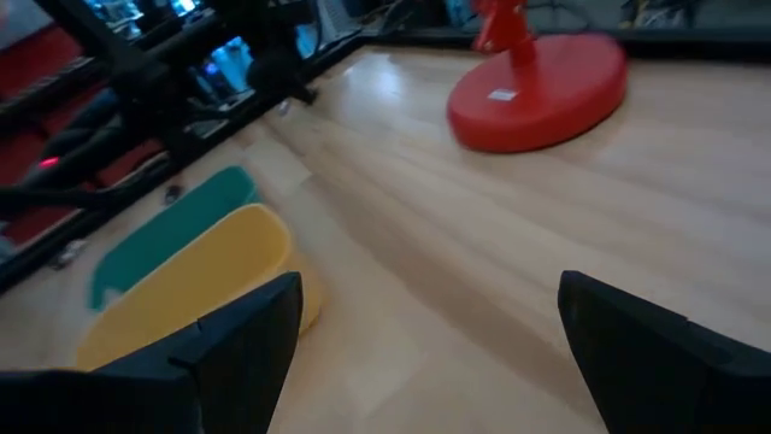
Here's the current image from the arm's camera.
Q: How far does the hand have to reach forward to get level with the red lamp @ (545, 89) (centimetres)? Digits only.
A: 22.3
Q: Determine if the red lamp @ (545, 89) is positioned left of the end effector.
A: Nope.
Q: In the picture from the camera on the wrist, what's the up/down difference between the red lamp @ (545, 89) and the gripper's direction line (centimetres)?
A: up: 4.3
